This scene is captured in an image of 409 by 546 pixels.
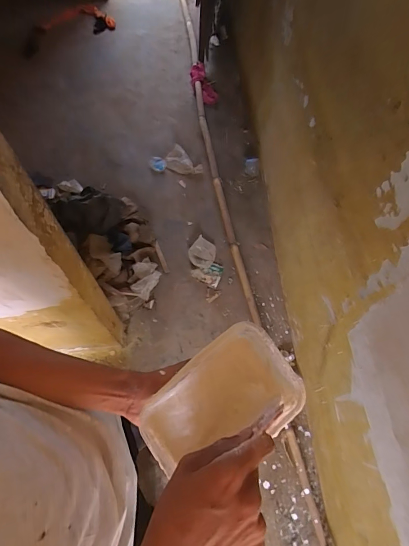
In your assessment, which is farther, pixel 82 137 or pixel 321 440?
pixel 82 137

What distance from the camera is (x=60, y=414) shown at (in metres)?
0.39

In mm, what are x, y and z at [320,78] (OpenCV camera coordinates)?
(385, -647, 1132)

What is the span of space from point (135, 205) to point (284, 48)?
877 millimetres

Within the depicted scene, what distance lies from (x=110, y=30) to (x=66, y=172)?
1009mm

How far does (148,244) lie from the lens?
1513 mm

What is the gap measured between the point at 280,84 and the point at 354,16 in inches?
17.98

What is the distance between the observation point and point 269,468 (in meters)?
1.25

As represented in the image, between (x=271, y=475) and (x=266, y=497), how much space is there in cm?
7.0

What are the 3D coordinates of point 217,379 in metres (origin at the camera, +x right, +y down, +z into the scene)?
(0.016, 0.130, 0.415)

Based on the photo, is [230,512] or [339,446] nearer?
[230,512]

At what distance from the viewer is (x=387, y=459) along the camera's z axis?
818 millimetres

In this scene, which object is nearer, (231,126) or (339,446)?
(339,446)

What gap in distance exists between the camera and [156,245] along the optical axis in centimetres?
151.5

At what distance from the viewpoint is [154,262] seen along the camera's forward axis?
1506 mm

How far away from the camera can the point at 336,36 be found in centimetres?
100.9

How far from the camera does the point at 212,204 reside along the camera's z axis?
5.345ft

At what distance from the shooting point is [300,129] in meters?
1.23

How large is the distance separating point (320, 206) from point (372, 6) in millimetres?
528

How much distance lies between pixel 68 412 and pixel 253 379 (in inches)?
8.75

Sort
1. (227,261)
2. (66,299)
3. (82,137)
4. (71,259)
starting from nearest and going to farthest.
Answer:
(71,259) < (66,299) < (227,261) < (82,137)

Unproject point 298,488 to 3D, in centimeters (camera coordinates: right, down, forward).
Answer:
(33.9, 77.5, 122.3)

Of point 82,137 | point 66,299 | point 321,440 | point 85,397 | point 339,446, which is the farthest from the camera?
point 82,137
